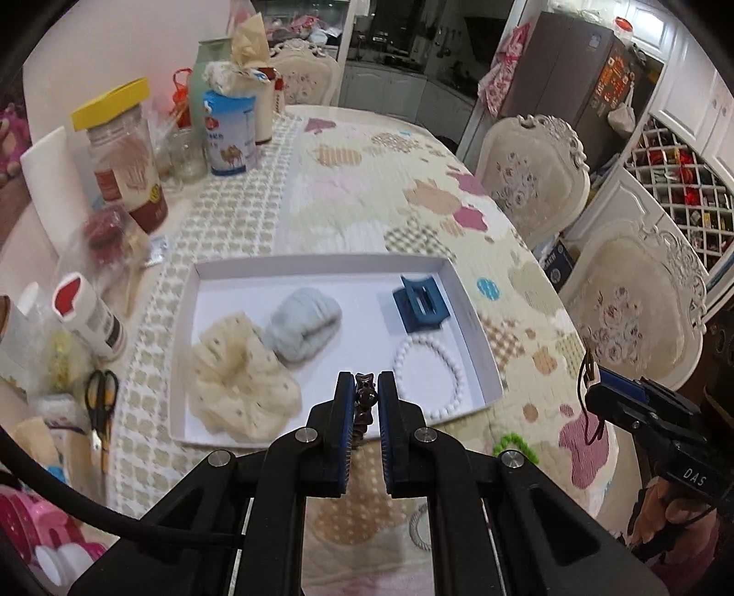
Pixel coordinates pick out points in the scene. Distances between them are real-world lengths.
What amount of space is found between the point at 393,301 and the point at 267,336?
0.162 metres

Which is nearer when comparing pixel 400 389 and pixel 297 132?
pixel 400 389

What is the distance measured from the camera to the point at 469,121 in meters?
1.793

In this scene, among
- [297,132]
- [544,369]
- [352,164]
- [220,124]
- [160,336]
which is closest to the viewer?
[160,336]

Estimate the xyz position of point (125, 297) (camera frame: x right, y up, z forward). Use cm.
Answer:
(-31.6, 1.4, 26.9)

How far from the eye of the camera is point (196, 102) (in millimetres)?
396

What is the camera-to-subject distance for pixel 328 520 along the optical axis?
20.1 cm

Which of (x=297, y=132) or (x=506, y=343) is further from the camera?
(x=297, y=132)

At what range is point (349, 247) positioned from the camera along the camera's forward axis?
0.396 metres

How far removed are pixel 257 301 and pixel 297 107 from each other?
80.0 cm

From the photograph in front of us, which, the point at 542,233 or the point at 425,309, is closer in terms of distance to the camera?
the point at 425,309

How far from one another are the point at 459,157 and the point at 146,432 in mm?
2461

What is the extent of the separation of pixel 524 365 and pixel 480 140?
209.2 centimetres

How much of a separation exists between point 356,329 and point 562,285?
1600 millimetres

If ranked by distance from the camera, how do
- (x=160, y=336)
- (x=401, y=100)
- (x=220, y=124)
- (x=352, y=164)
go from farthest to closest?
(x=401, y=100) > (x=352, y=164) > (x=220, y=124) > (x=160, y=336)

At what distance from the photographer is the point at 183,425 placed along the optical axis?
8.46 inches

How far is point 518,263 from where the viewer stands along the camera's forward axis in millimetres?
459

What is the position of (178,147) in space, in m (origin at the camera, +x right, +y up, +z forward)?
(-0.354, 0.301, 0.377)

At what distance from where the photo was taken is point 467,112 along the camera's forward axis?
1917 mm

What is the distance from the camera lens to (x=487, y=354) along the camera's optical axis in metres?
0.302

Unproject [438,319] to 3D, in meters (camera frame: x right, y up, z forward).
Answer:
(0.083, -0.013, 0.318)

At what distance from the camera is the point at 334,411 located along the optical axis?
95 millimetres

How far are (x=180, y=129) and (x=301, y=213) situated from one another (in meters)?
0.328
